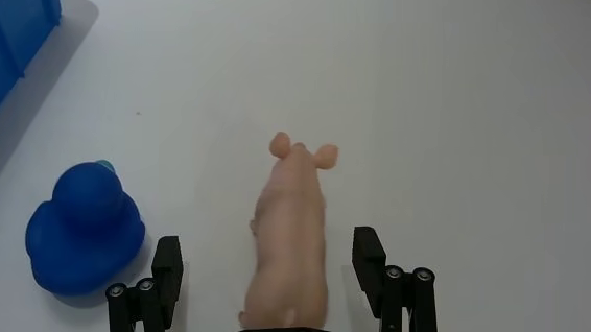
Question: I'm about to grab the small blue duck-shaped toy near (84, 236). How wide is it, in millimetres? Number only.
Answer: 47

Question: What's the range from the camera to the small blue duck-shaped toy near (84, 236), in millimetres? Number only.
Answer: 163

